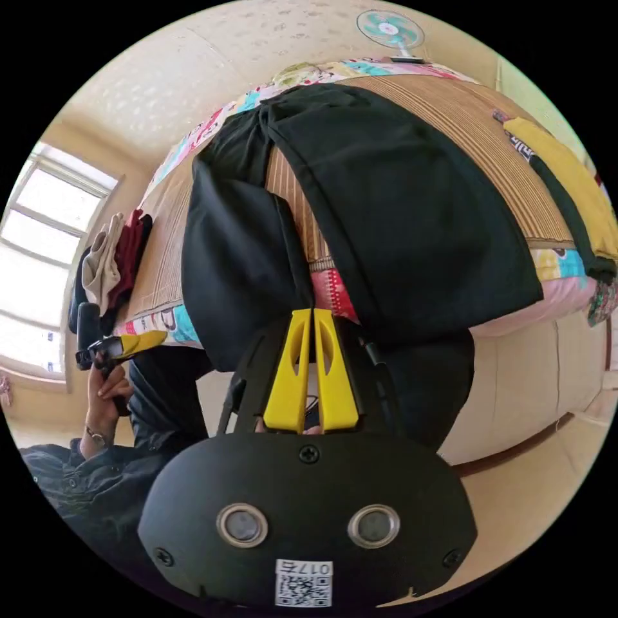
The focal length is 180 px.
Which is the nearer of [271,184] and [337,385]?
[337,385]

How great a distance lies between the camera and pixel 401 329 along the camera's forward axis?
205 millimetres

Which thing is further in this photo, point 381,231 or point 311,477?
point 381,231

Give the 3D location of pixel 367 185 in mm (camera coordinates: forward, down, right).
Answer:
(204, -180, 78)

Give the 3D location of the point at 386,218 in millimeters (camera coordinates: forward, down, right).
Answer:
(195, -121, 95)

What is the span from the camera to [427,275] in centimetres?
18.1

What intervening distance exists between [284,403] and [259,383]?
0.014 m

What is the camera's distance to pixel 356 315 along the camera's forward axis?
22.0cm

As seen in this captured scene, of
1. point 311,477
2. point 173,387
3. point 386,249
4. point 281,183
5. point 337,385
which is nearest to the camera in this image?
point 311,477

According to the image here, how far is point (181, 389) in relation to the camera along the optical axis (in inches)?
19.30

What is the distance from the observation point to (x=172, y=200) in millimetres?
508

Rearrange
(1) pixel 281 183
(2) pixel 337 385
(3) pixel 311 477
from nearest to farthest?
(3) pixel 311 477
(2) pixel 337 385
(1) pixel 281 183

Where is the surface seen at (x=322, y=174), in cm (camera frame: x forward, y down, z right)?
(23.0, -21.8, 1.9)

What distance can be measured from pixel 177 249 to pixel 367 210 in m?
0.454

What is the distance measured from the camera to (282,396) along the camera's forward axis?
6.7 cm

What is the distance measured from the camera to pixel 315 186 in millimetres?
231

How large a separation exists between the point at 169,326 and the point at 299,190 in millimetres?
388

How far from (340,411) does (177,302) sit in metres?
0.396

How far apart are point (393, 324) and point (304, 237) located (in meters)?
0.168

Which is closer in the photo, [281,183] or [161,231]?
[281,183]

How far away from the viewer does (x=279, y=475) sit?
0.128 ft

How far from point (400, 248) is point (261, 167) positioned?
342 millimetres

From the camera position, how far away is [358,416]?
0.201 ft
